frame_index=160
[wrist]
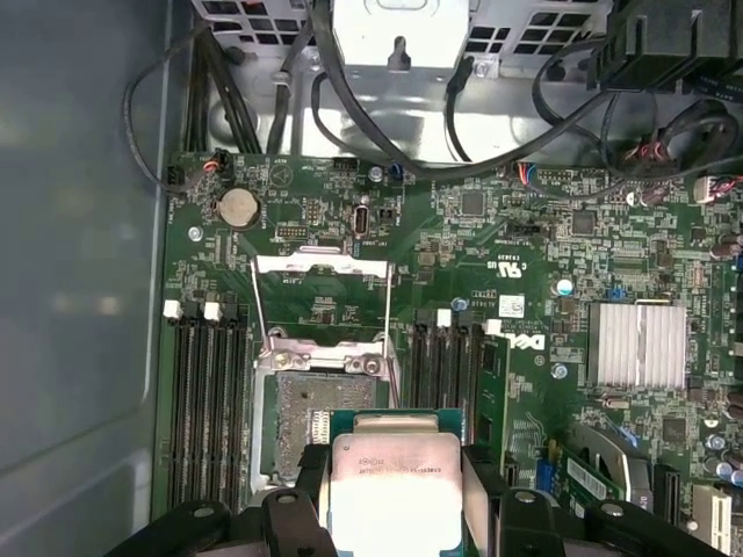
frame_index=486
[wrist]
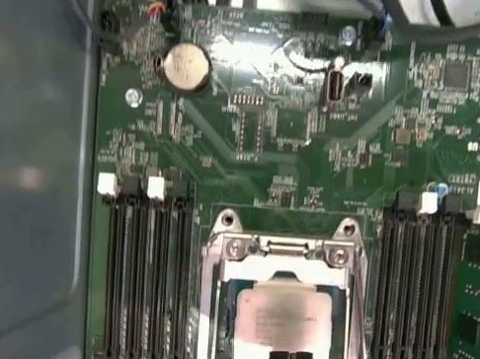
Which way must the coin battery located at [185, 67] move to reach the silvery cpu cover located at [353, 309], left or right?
right
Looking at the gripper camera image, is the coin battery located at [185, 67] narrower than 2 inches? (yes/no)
yes
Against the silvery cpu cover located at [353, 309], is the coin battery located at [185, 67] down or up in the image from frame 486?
up
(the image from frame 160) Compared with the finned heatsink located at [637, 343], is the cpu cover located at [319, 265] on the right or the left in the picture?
left
